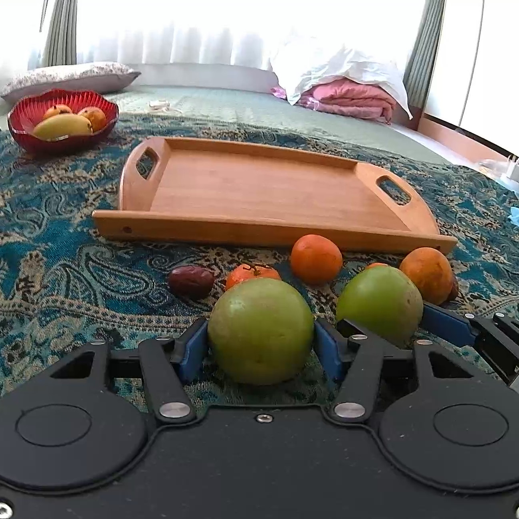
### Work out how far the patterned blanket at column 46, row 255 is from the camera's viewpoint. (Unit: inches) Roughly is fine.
roughly 8 in

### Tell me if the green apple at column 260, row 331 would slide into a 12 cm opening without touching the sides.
yes

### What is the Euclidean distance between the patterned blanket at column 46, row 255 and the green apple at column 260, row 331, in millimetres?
roughly 188 mm

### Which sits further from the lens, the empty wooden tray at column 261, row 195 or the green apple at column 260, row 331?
the empty wooden tray

